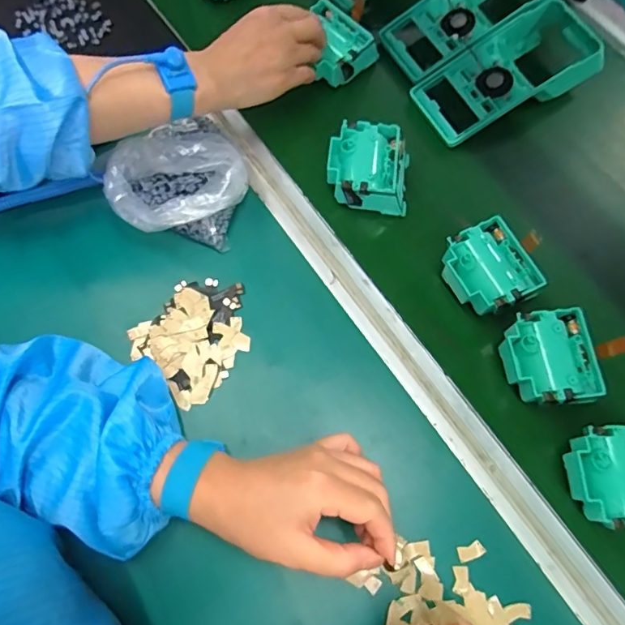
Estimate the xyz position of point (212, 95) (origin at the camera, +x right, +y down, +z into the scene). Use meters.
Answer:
(-0.088, -0.190, 0.421)

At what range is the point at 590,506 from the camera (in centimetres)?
36.1

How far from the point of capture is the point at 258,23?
43.0cm

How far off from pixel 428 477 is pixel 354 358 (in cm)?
11.4

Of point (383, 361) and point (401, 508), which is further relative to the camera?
point (383, 361)

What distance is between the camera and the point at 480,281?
0.417m

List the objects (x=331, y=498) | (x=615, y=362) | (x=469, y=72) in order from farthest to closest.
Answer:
(x=469, y=72)
(x=615, y=362)
(x=331, y=498)

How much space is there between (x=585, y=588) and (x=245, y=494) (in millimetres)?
266

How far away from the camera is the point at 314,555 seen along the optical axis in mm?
293

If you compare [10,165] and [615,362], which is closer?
[10,165]

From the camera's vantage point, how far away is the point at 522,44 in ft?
1.809

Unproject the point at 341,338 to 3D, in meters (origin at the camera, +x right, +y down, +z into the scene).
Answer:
(0.025, 0.024, 0.421)

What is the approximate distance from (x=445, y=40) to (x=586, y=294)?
0.316 m

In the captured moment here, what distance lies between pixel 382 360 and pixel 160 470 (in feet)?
0.665

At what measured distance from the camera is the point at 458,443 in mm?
392

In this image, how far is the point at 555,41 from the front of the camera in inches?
22.02

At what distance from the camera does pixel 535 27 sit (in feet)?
1.788

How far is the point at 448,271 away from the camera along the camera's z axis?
1.400 ft

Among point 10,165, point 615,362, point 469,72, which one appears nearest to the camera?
point 10,165

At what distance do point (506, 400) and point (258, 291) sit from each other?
0.237 meters

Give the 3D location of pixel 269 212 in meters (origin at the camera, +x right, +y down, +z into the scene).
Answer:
(-0.043, -0.097, 0.467)

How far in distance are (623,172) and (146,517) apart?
0.552 meters

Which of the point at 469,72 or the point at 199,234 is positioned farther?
the point at 469,72
